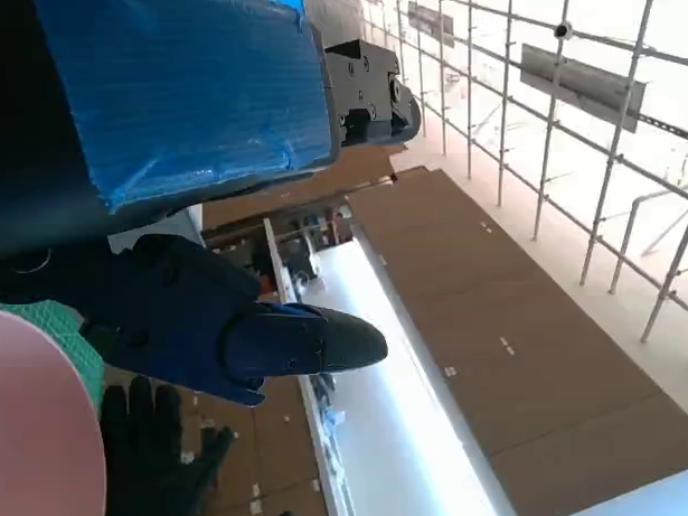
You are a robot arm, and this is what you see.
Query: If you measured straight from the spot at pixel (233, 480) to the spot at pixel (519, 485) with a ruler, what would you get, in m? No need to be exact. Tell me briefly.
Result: That's roughly 1.2 m.
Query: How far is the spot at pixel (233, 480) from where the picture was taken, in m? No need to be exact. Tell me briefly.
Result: The camera is 1.9 m from the spot at pixel (233, 480).
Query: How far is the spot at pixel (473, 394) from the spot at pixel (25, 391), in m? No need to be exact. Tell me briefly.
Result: Just about 2.0 m.
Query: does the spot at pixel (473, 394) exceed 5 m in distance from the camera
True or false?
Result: false
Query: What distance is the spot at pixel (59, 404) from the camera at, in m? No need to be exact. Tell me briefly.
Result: The depth is 0.3 m.
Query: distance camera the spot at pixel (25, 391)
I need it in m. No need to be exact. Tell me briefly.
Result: Approximately 0.3 m.
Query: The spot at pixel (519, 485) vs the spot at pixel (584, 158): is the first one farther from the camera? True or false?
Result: false
